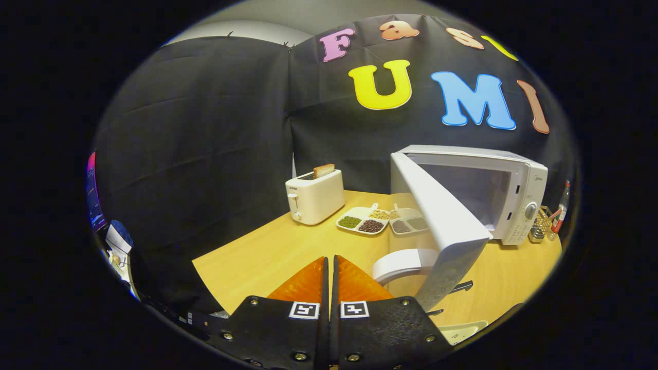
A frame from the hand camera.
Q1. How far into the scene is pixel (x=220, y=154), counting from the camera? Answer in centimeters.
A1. I'd say 64.8 cm.

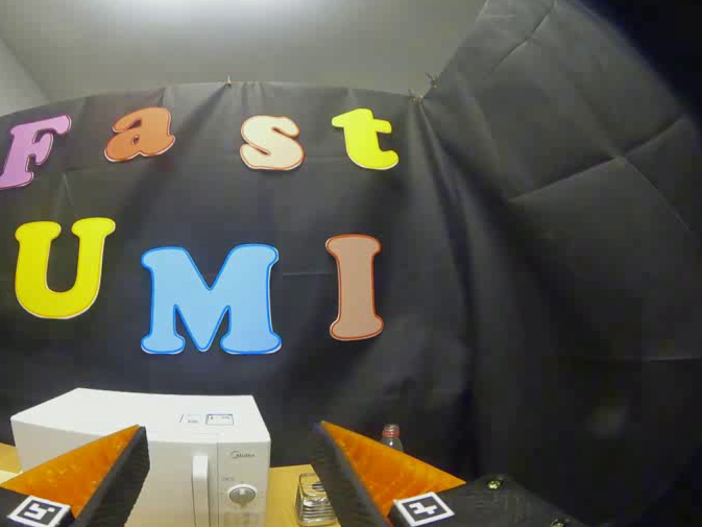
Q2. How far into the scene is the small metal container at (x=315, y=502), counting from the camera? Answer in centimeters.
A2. I'd say 43.8 cm.

